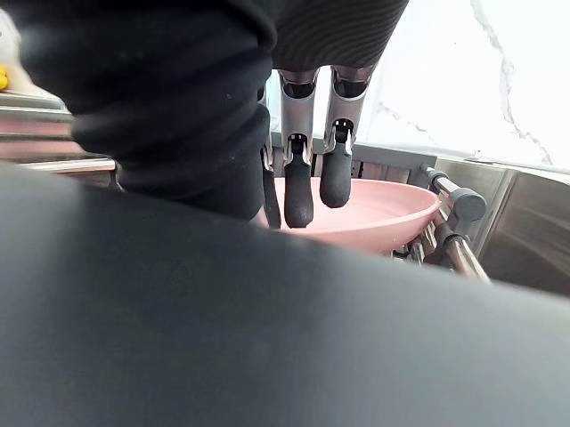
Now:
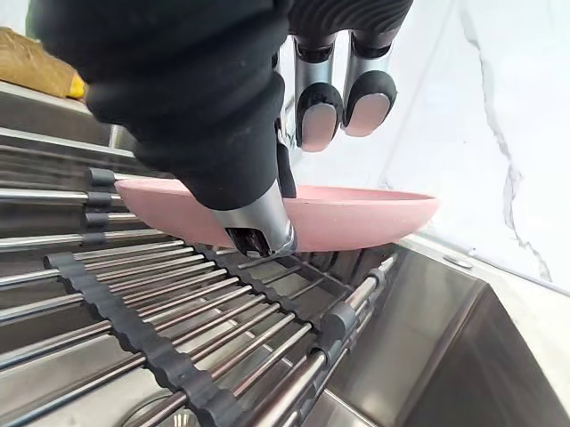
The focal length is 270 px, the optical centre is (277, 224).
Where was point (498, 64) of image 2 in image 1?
out of view
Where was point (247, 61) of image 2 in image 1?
on the gripper
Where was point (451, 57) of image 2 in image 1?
out of view
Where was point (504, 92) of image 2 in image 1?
out of view
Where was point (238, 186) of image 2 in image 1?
on the gripper
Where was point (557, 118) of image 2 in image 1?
out of view
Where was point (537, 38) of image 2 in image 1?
out of view
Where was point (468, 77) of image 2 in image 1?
out of view
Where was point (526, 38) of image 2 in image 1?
out of view
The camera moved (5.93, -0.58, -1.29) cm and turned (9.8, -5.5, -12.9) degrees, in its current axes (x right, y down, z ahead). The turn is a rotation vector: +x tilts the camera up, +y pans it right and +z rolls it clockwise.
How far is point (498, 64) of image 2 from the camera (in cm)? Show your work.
In image 1: out of view, so can't triangulate
Depth by eye ≈ 39.5 cm
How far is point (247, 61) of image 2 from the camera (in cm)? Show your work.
In image 1: it moves with the camera, so can't triangulate
Depth by eye ≈ 5.0 cm
